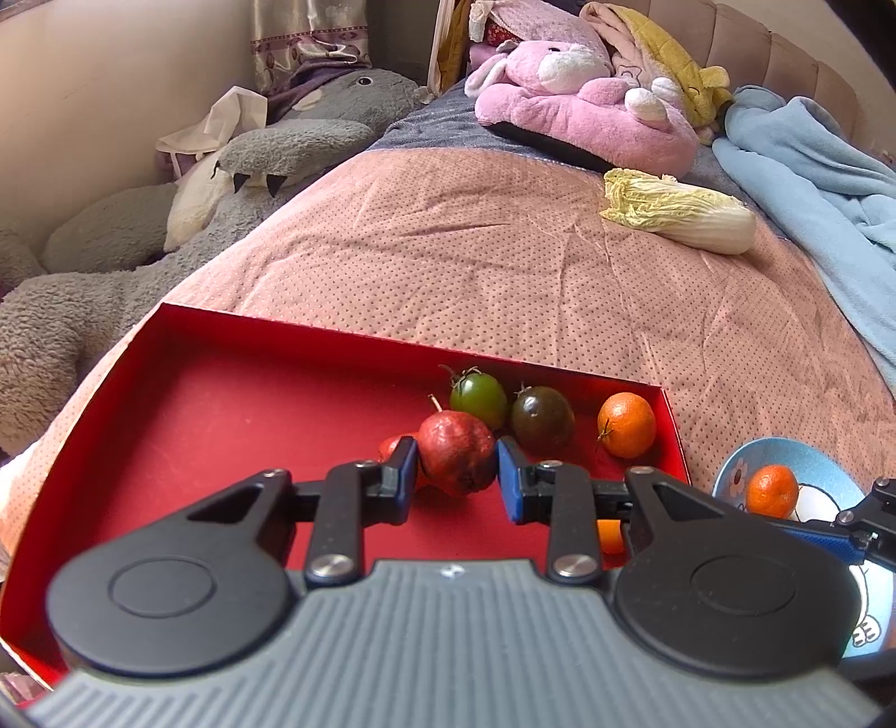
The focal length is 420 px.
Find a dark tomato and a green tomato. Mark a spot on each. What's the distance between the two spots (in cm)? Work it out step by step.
Dark tomato: at (541, 423), depth ≈ 21.0 cm
Green tomato: at (478, 398), depth ≈ 22.1 cm
Difference in the image plane ≈ 3.5 cm
Depth difference = 22.1 − 21.0 = 1.1 cm
Straight-line distance = √(difference in the image plane² + depth difference²) = √(3.5² + 1.1²) = 3.7 cm
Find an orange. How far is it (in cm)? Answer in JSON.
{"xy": [626, 423], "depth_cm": 21.4}
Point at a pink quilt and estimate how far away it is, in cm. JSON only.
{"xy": [475, 251], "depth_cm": 36.7}
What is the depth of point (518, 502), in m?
0.106
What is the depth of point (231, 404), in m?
0.217
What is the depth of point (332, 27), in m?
1.046
